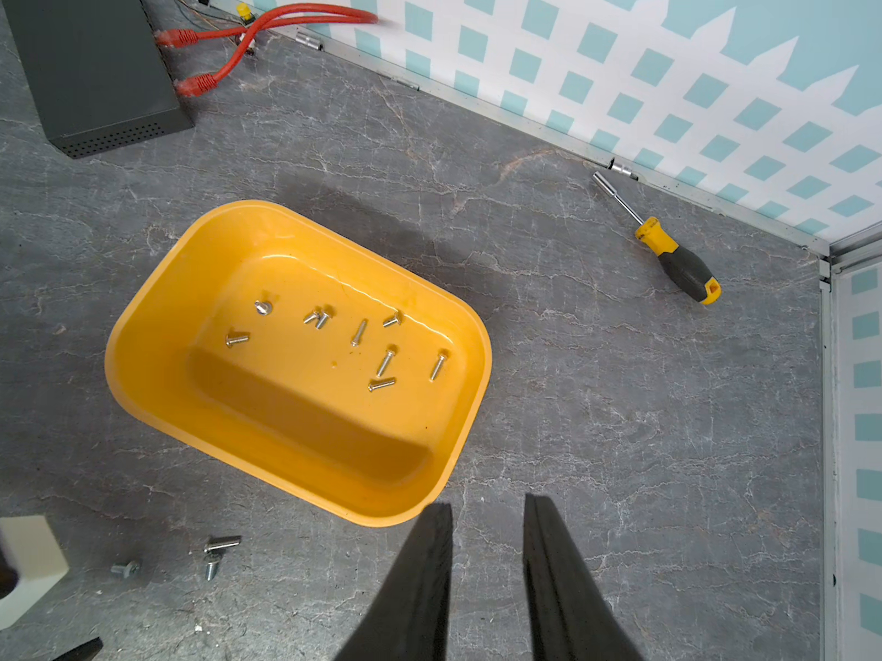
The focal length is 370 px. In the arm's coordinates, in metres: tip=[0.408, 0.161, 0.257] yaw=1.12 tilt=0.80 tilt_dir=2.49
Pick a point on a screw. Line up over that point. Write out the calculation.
Screw: at (130, 568)
Going straight down, the gripper lands at: (440, 478)
Error right in the image: about -0.218 m
Error up in the image: about -0.060 m
Image right, in the arm's axes = (cos(yaw), sin(yaw)) = (cos(1.12), sin(1.12)) = (0.436, 0.900)
Image up, in the arm's axes = (-sin(yaw), cos(yaw)) = (-0.900, 0.436)
Move = error right * image right + error up * image up = -0.218 * (0.436, 0.900) + (-0.060) * (-0.900, 0.436) = (-0.041, -0.222) m
Goal = tip + move = (0.408, 0.161) + (-0.041, -0.222) = (0.367, -0.061) m
Distance to move = sqrt((-0.041)^2 + (-0.222)^2) = 0.226 m
Lined up before the move (within 0.02 m)? 0.226 >= 0.02, so no
